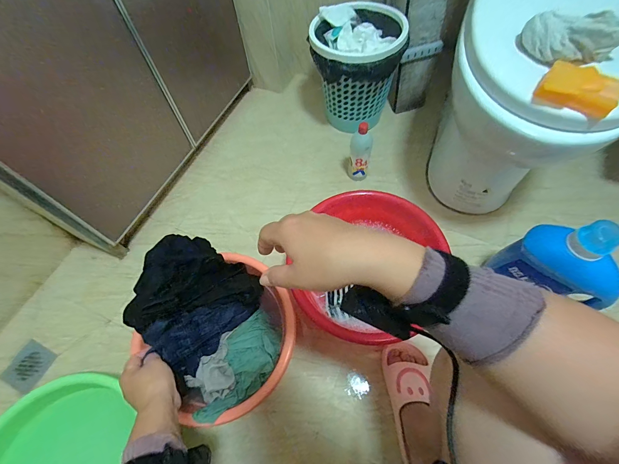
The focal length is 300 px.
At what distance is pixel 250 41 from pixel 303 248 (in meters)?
0.98

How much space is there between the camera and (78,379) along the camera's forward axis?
0.61m

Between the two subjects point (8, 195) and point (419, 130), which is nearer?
point (8, 195)

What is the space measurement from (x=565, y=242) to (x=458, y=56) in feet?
1.32

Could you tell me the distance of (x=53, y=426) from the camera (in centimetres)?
58.6

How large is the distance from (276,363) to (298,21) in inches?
39.90

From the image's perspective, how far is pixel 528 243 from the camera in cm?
59.1

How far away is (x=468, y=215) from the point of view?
85.0 cm

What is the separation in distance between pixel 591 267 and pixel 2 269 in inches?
49.40

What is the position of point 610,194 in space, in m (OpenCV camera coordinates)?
(0.859, -0.106, 0.847)

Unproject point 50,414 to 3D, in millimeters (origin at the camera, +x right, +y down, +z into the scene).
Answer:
(-511, 359, 584)

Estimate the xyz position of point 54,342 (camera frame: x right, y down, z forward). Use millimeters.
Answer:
(-633, 275, 736)

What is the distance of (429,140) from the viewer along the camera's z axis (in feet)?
3.10

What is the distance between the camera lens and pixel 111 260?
839mm

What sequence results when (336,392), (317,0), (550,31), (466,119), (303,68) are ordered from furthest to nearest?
(303,68) > (317,0) > (336,392) > (466,119) > (550,31)

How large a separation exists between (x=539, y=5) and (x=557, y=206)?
0.50m

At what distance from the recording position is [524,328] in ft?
0.70

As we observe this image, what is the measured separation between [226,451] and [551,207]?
102.3 cm

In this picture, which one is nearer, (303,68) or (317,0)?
(317,0)

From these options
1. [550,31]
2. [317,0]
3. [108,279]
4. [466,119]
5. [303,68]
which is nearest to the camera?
[550,31]

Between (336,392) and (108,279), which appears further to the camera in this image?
(108,279)

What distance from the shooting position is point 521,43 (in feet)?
1.68

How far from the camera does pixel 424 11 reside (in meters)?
0.80
